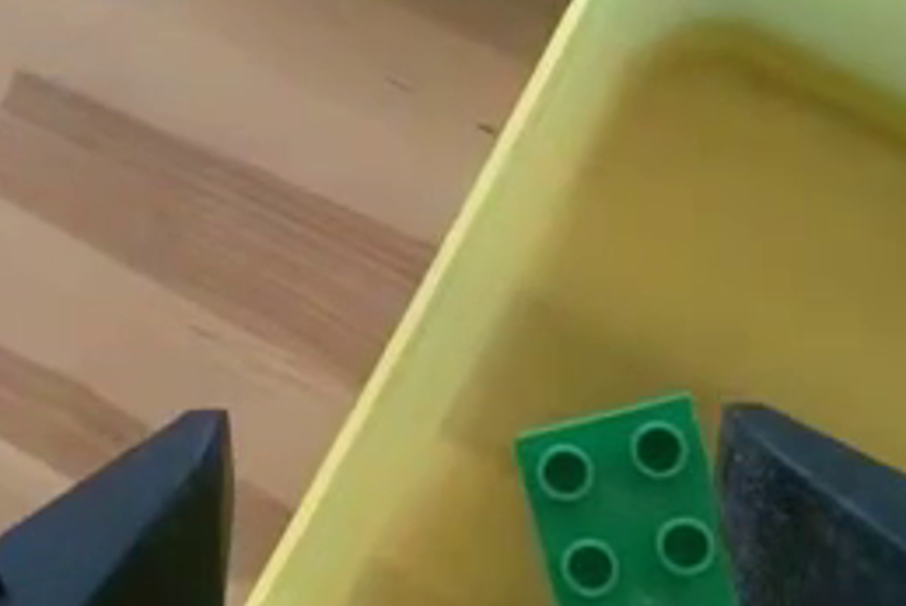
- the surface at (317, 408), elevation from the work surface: 0.0cm.
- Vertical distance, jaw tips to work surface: 11.3cm.
